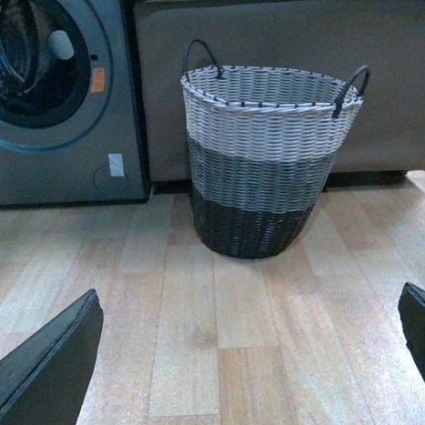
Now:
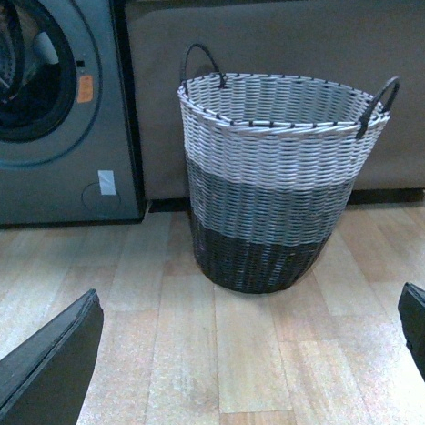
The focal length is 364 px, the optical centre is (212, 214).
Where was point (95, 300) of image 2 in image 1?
on the gripper
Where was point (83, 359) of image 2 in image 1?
on the gripper
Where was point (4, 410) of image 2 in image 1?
on the gripper
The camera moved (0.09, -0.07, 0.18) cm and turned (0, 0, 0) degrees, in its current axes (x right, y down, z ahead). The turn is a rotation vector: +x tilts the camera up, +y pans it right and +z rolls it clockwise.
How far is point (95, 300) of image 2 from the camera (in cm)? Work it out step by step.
Same point in image 1: it moves with the camera, so can't triangulate
Depth ≈ 9.7 cm
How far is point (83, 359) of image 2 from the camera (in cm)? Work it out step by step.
Same point in image 1: it moves with the camera, so can't triangulate
Depth ≈ 8.9 cm
